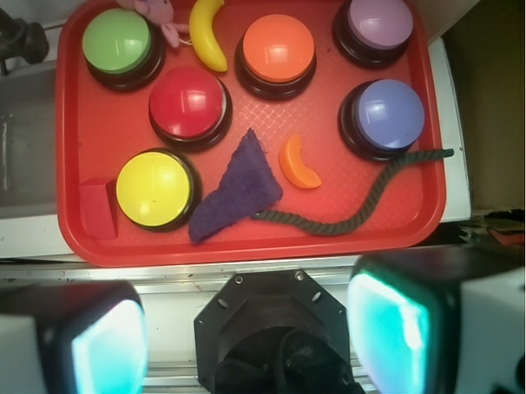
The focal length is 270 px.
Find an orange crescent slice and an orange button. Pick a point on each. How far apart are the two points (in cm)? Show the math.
Orange crescent slice: pixel (297, 163), depth ≈ 28.2 cm
Orange button: pixel (279, 49), depth ≈ 26.3 cm
Offset across the image ≈ 11.3 cm
Depth offset = 28.2 − 26.3 = 1.9 cm
Total distance = √(offset across the image² + depth offset²) = √(11.3² + 1.9²) = 11.5 cm
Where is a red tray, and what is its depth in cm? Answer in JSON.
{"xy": [108, 246], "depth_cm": 30.3}
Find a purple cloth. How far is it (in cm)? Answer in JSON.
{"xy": [239, 189], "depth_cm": 28.3}
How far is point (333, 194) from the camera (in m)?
0.296
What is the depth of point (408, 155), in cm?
28.4
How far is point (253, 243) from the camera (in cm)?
29.2
